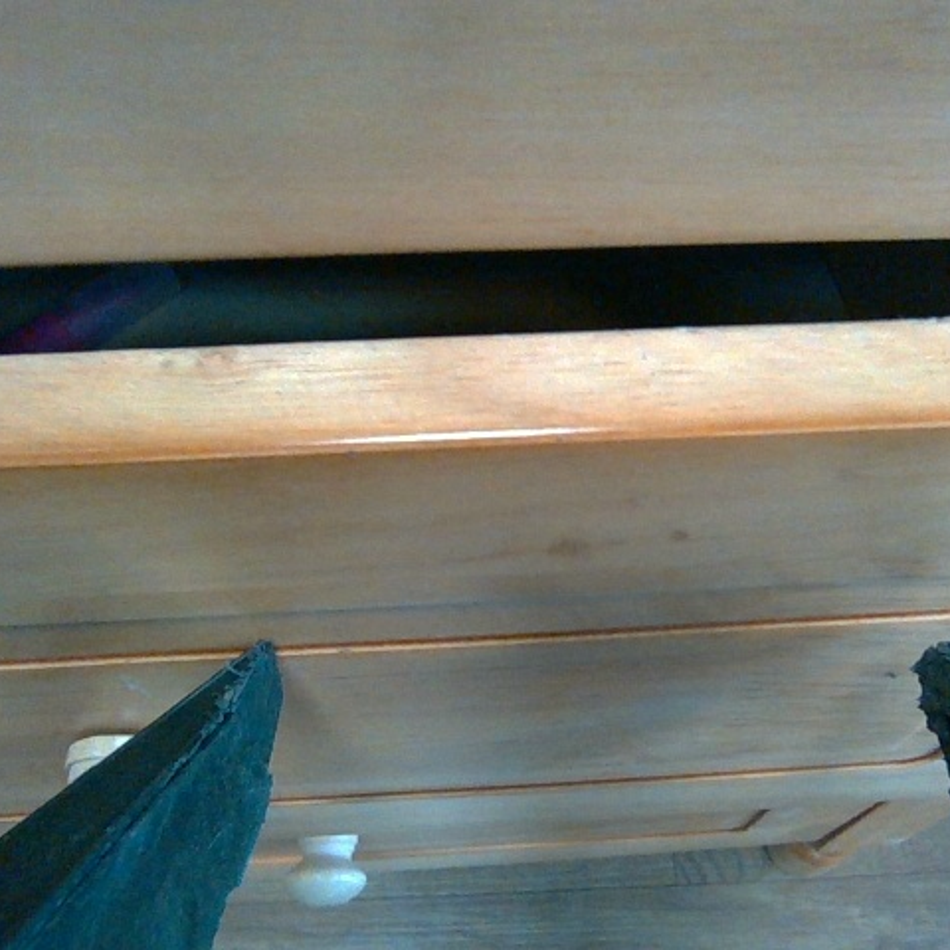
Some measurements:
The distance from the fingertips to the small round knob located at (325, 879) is 18 cm.
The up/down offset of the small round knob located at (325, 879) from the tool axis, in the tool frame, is 15 cm down.
